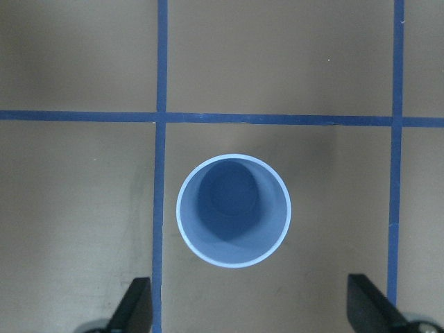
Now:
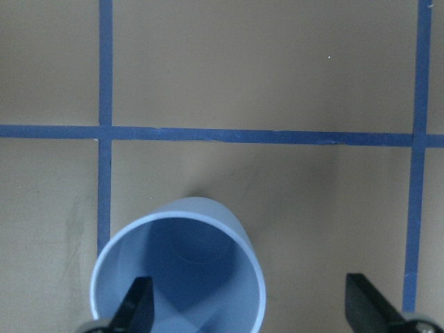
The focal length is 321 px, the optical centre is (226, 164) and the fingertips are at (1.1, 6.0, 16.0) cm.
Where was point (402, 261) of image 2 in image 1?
[386, 214]
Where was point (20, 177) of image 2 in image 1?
[94, 152]
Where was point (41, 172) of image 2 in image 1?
[110, 148]
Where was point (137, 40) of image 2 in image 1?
[186, 44]
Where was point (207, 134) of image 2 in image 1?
[237, 118]
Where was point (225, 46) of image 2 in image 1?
[251, 48]
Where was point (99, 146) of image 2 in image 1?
[156, 127]
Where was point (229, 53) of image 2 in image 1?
[254, 54]
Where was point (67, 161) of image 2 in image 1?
[131, 139]
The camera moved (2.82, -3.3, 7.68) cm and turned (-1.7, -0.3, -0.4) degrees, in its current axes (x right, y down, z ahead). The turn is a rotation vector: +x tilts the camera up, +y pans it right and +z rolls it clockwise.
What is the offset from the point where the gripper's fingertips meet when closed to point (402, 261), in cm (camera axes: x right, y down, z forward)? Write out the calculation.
In image 1: (386, 214)
Lens distortion: small
With the camera's turn undone = (386, 214) rotated by (1.7, 0.3, 0.4) degrees = (387, 206)
Shift in y = 206 - 261 = -55 px
Pixels from centre = 206 - 164 = 42 px
Depth = (focal length · move down - pixels from centre · move ahead) / shift = (321 · (-3.3) - 42 · 7.68) / (-55) = (-1059.3 - 322.56) / (-55) = -1381.86 / (-55) = 25.1 cm
Right of the camera = (x - centre x) · depth / focal length = (402 - 226) · 25.1 / 321 = 13.8 cm
Down from the camera = (y - centre y) · depth / focal length = (261 - 164) · 25.1 / 321 = 7.6 cm
Offset = (right, down, depth) - fingertips = (13.8, 7.6, 25.1) - (1.1, 6.0, 16.0) = (12.7, 1.6, 9.1) cm
Would closing now pinch that exact spot? no
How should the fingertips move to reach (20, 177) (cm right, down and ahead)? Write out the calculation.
In image 1: (94, 152)
Lens distortion: small
With the camera's turn undone = (94, 152) rotated by (1.7, 0.3, 0.4) degrees = (96, 142)
Shift in x = 96 - 20 = 76 px
Pixels from centre = 96 - 226 = -130 px
Depth = (focal length · move right - pixels from centre · move ahead) / shift = (321 · 2.82 - (-130) · 7.68) / 76 = (905.22 - (-998.4)) / 76 = 1903.62 / 76 = 25.0 cm
Right of the camera = (x - centre x) · depth / focal length = (20 - 226) · 25.0 / 321 = -16.0 cm
Down from the camera = (y - centre y) · depth / focal length = (177 - 164) · 25.0 / 321 = 1.0 cm
Offset = (right, down, depth) - fingertips = (-16.0, 1.0, 25.0) - (1.1, 6.0, 16.0) = (-17.1, -5.0, 9.0) cm
Would closing now pinch that exact spot? no
